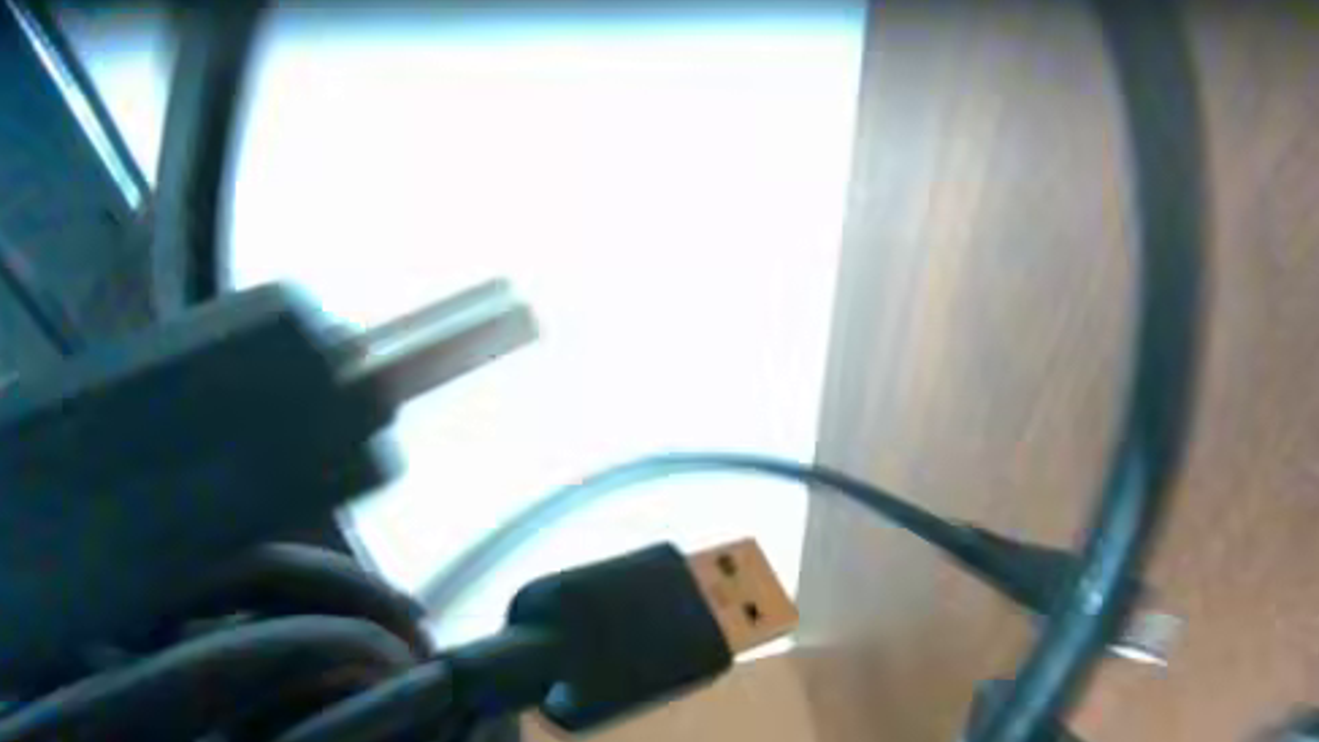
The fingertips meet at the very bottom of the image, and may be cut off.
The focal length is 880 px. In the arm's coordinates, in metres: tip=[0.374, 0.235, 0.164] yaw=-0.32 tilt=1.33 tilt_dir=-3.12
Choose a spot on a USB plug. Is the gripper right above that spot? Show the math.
USB plug: at (662, 626)
Spot straight below the gripper: right of the image
Gap right in the image ~ -0.015 m
Gap up in the image ~ 0.000 m
Image right, in the arm's axes = (cos(yaw), sin(yaw)) = (cos(-0.32), sin(-0.32)) = (0.949, -0.315)
Image up, in the arm's axes = (-sin(yaw), cos(yaw)) = (0.315, 0.949)
Move = gap right * image right + gap up * image up = -0.015 * (0.949, -0.315) + 0.000 * (0.315, 0.949) = (-0.014, 0.005) m
Goal = tip + move = (0.374, 0.235) + (-0.014, 0.005) = (0.360, 0.240) m
Length of the move = sqrt((-0.014)**2 + 0.005**2) = 0.015 m
Lined up (within 0.02 m)? 0.015 < 0.02, so yes
